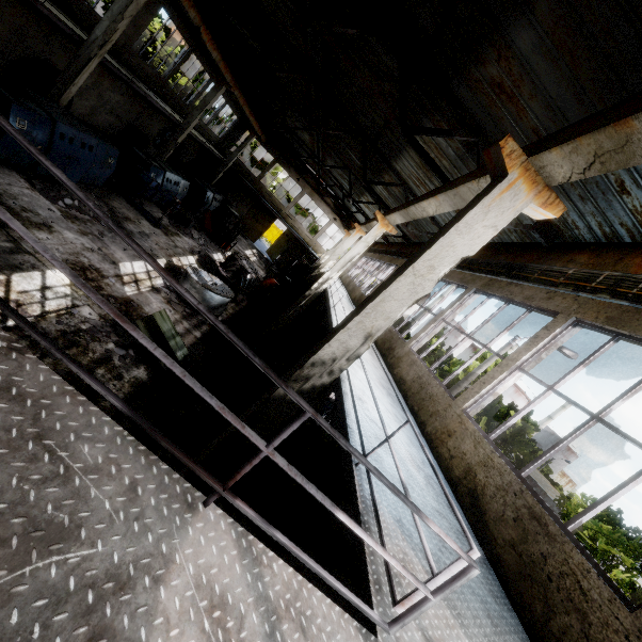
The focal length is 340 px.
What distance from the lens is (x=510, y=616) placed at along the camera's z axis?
3395 millimetres

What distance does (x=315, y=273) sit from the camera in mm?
23497

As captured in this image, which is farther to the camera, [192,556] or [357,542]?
[357,542]

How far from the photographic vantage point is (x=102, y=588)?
3.35 feet

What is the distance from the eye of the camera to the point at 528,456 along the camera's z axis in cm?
2739

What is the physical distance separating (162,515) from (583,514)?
4.60m

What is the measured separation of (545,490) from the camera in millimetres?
27116

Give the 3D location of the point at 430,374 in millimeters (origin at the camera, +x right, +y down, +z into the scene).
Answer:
(2678, 1315, 8377)

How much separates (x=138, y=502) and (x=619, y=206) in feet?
27.0

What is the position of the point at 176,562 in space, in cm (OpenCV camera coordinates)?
(-53, 88, 124)

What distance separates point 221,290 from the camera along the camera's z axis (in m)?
13.4

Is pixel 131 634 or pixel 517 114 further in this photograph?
pixel 517 114

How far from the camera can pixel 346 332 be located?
480cm

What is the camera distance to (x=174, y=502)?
142 cm

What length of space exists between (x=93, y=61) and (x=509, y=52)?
48.9 feet

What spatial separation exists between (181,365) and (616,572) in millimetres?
20602

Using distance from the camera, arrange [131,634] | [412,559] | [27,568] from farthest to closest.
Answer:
[412,559], [131,634], [27,568]

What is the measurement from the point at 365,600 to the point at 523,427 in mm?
27281

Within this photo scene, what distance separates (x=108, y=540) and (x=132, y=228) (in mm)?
15558

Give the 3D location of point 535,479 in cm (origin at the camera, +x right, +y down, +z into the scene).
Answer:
(1781, 1311, 2837)

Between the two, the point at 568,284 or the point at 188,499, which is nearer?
the point at 188,499

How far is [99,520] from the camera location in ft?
3.77

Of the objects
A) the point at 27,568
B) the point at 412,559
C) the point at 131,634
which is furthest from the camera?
the point at 412,559
